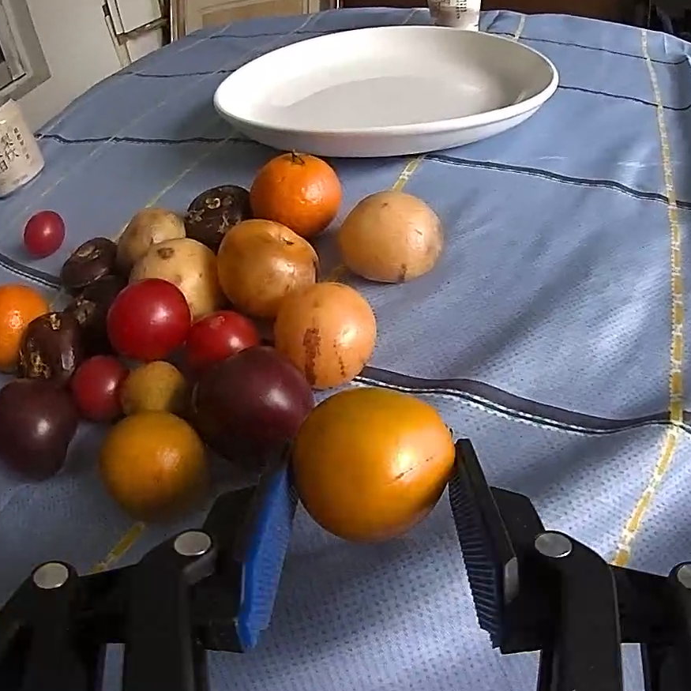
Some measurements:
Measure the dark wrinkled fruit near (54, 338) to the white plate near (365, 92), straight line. 306 mm
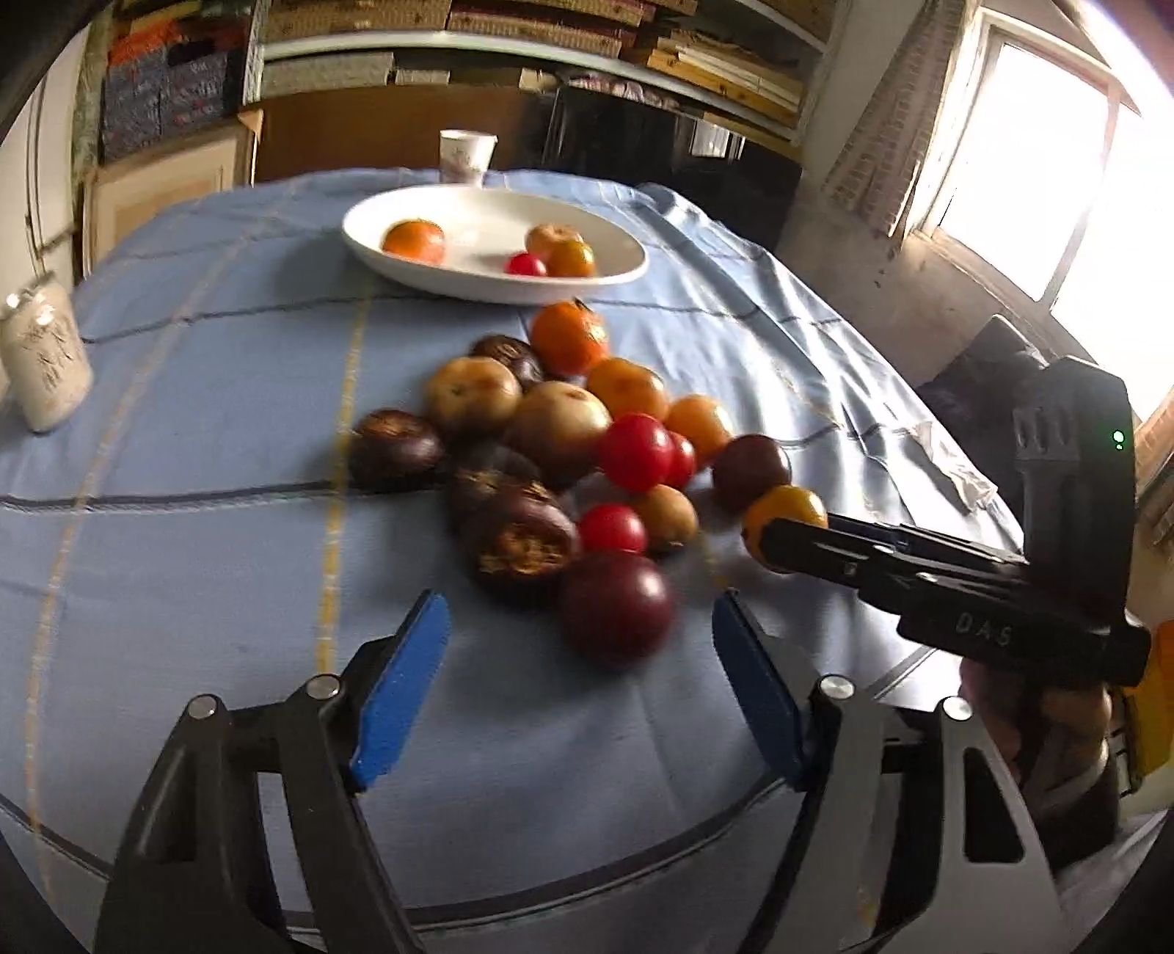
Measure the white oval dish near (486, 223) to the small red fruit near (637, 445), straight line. 349 mm
